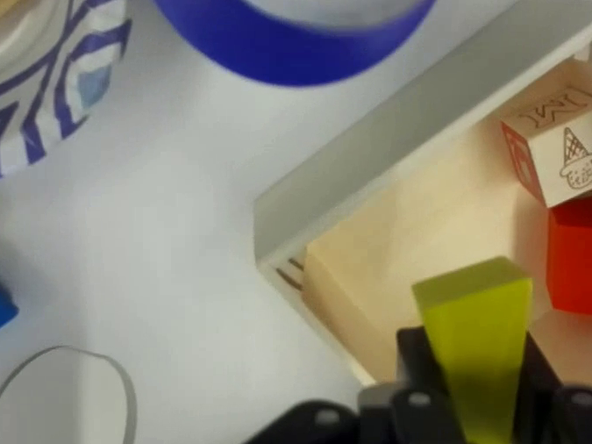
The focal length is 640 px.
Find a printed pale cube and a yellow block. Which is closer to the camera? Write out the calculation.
Printed pale cube: pixel (559, 139), depth ≈ 23.0 cm
Yellow block: pixel (474, 301), depth ≈ 14.3 cm
Depths: 14.3 < 23.0
Answer: yellow block
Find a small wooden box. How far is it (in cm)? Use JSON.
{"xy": [407, 204], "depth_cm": 26.8}
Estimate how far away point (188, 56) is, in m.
0.231
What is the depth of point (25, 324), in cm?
27.0
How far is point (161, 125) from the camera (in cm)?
24.1
